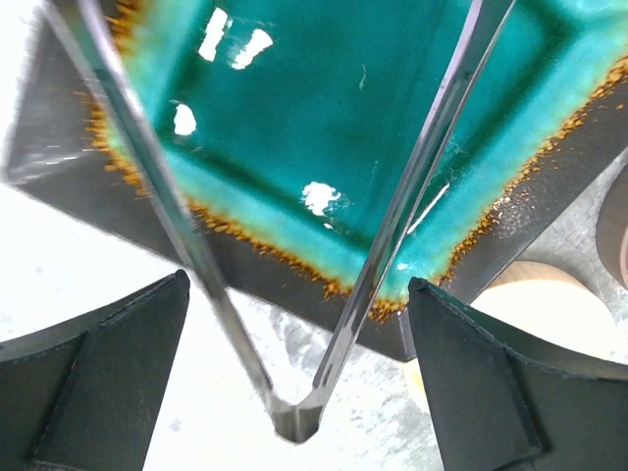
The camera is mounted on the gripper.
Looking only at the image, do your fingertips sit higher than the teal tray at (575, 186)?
No.

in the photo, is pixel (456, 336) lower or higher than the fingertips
Pixel (456, 336) is lower in the photo.

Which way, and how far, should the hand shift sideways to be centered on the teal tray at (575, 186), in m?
That's 0.117m right.

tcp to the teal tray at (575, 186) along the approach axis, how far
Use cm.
4.0cm in the pointing direction.

